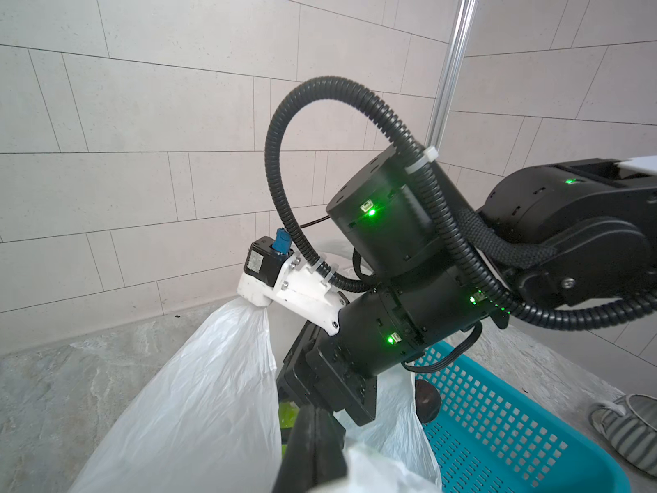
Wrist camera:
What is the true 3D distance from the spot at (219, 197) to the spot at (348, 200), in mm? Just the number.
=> 512
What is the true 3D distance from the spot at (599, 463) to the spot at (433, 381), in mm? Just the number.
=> 201
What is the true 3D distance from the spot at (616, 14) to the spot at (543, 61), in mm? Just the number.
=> 109
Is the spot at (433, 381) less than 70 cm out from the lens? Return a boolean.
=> True
